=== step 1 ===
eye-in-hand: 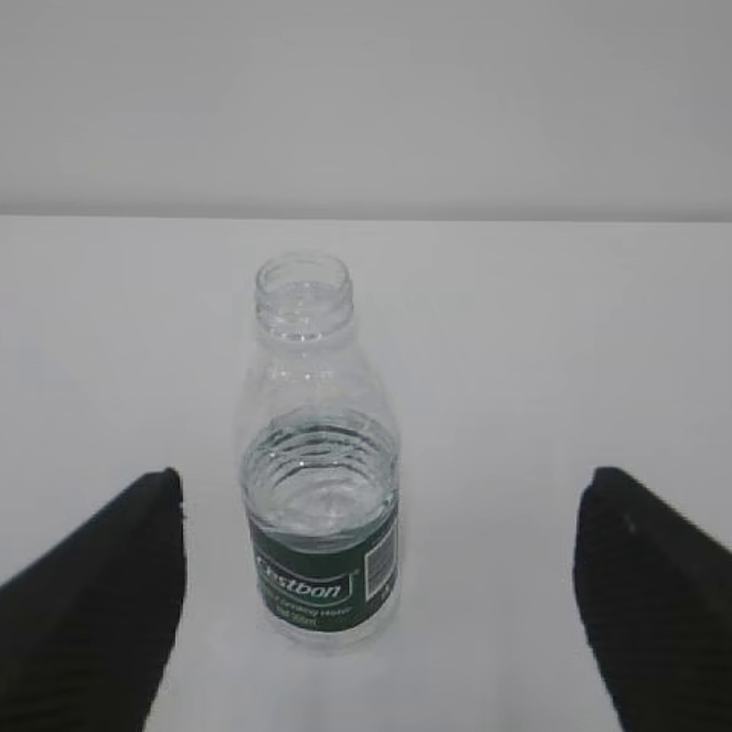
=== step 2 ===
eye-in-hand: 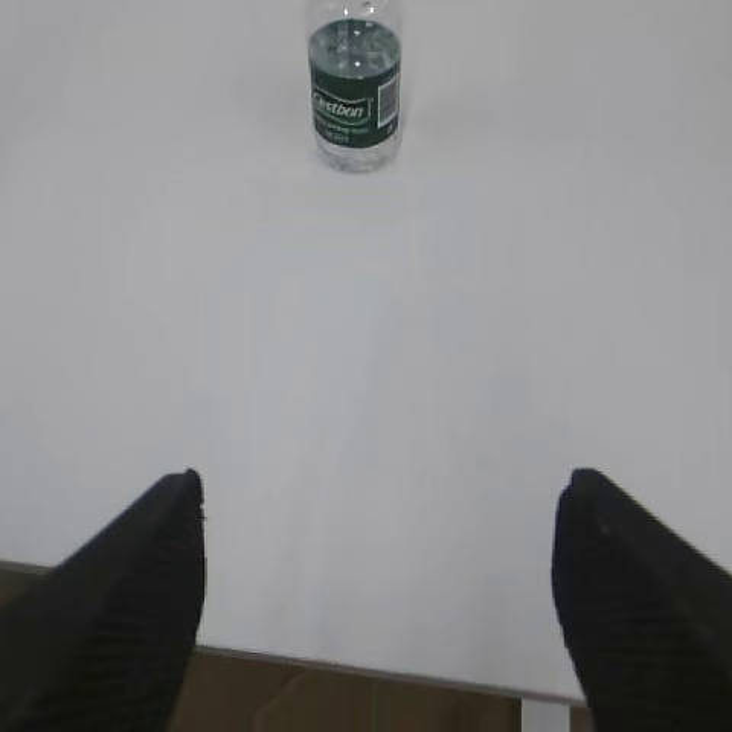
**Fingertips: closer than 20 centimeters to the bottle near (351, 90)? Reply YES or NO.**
NO

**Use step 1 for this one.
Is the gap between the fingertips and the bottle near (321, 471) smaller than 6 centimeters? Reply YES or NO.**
NO

